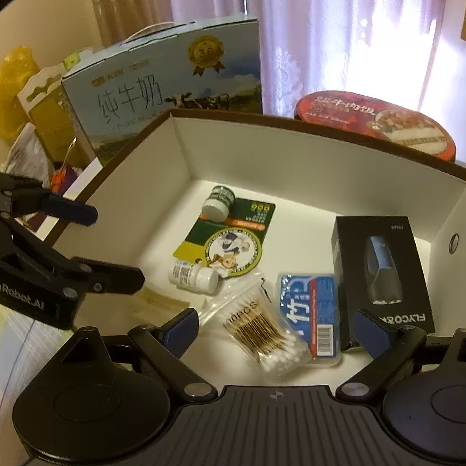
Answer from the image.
Which way the blue packet moves to reach the small white bottle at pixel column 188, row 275, left or right in the image: left.
To place the blue packet at the black carton at pixel column 379, row 274, the robot would have to move it horizontally to the right in the image.
